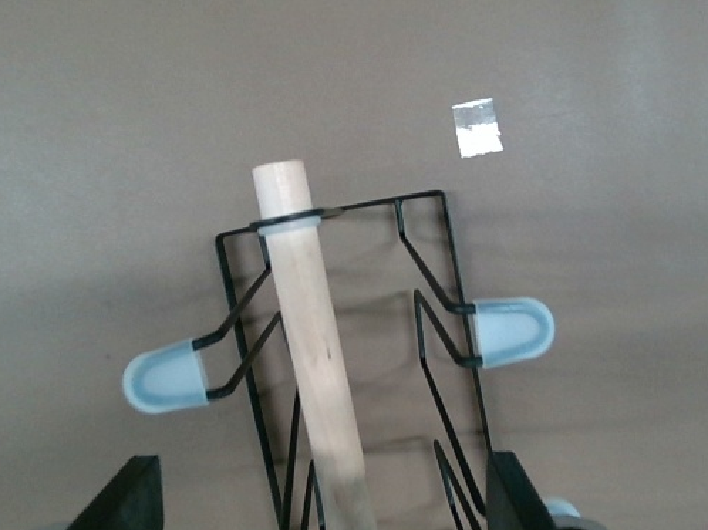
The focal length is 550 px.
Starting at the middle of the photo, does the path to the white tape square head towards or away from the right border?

towards

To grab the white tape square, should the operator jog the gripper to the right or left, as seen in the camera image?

right

